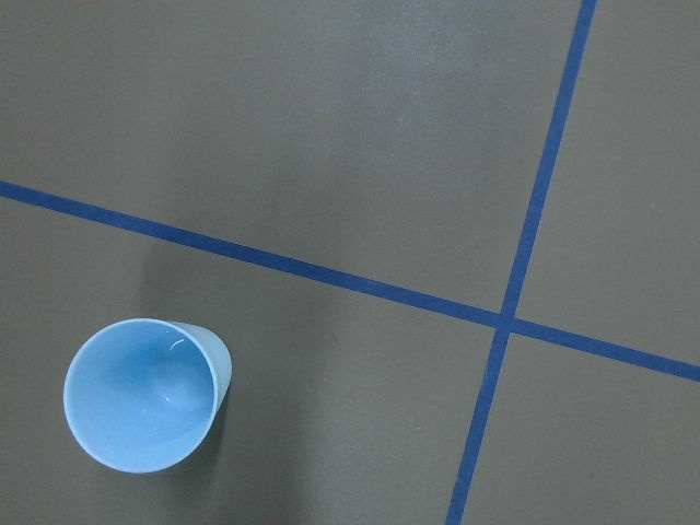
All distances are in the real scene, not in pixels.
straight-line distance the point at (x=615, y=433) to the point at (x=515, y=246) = 143 millimetres.
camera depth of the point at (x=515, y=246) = 342 millimetres.
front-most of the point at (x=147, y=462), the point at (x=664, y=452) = The point at (x=147, y=462).
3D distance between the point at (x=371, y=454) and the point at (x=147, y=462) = 144 millimetres.
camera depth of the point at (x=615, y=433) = 340 millimetres.
